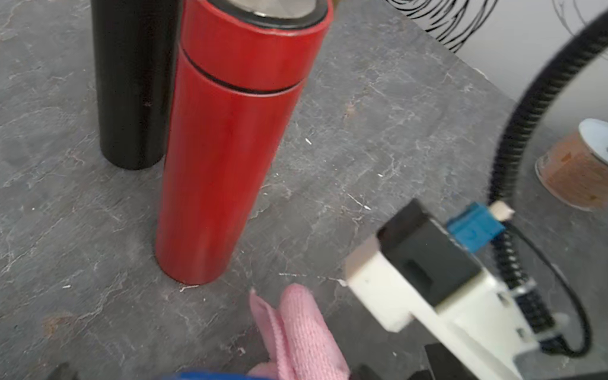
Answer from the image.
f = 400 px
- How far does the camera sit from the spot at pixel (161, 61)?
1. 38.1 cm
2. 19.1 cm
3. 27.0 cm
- 3.
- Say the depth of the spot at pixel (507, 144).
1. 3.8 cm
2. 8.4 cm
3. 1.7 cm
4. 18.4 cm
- 4.
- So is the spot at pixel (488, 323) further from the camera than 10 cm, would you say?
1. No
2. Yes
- 2.
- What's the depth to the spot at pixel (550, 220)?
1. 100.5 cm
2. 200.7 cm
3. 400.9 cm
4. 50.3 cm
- 4.
